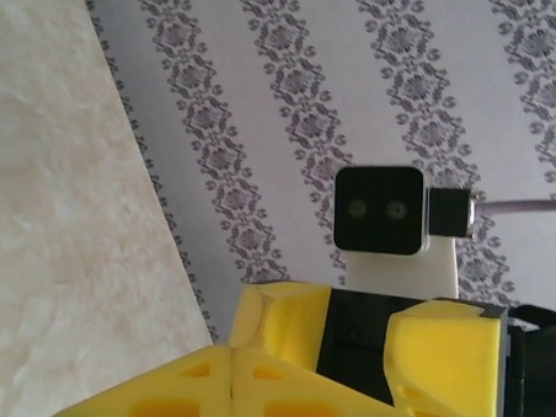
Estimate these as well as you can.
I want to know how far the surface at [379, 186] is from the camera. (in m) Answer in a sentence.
The surface at [379, 186] has a depth from the camera of 0.230 m.
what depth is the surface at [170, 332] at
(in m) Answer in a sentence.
The camera sees the surface at [170, 332] at a depth of 0.543 m.
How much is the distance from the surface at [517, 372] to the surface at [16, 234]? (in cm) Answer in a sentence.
The 3D distance between the surface at [517, 372] and the surface at [16, 234] comes to 34.5 cm.
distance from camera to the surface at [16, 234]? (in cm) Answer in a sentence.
The depth of the surface at [16, 234] is 36.5 cm.
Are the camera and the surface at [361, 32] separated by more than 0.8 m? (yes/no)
No.
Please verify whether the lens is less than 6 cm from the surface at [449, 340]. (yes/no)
No.
